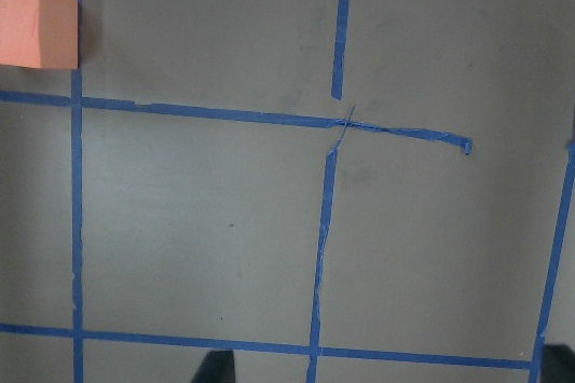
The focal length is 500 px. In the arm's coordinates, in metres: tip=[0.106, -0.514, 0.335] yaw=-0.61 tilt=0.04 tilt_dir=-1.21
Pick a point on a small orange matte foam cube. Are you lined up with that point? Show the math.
Small orange matte foam cube: at (37, 17)
Going straight down, the gripper lands at: (351, 194)
Offset right in the picture ≈ -0.251 m
Offset up in the picture ≈ 0.162 m
Picture right, in the arm's axes = (cos(yaw), sin(yaw)) = (cos(-0.61), sin(-0.61)) = (0.820, -0.573)
Picture up, in the arm's axes = (-sin(yaw), cos(yaw)) = (0.573, 0.820)
Move = offset right * picture right + offset up * picture up = -0.251 * (0.820, -0.573) + 0.162 * (0.573, 0.820) = (-0.113, 0.277) m
New position = tip + move = (0.106, -0.514) + (-0.113, 0.277) = (-0.007, -0.237) m
Length of the move = sqrt((-0.113)^2 + 0.277^2) = 0.299 m
Lined up (within 0.02 m)? 0.299 >= 0.02, so no
